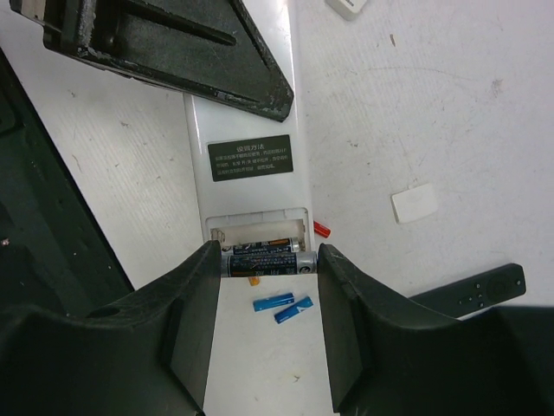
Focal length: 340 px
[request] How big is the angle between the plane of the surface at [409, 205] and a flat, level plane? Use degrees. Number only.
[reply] 4
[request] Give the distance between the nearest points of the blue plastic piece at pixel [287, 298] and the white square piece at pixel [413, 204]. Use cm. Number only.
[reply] 13.7
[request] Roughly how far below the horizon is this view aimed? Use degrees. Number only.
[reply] 79
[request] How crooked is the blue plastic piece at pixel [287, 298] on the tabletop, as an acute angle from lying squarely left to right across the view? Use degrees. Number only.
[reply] 9
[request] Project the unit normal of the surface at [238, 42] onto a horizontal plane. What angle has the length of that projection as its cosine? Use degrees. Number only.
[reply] 80
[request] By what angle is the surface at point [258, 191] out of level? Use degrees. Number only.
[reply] 8
